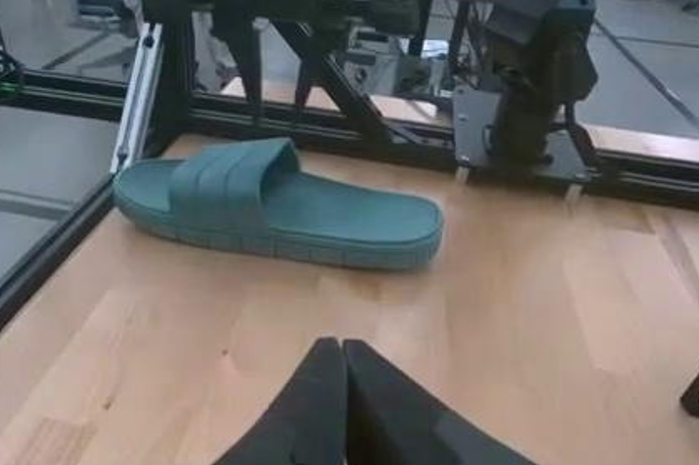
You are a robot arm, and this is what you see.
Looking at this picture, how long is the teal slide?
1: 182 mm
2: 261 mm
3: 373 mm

2

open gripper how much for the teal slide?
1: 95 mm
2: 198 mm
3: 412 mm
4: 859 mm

1

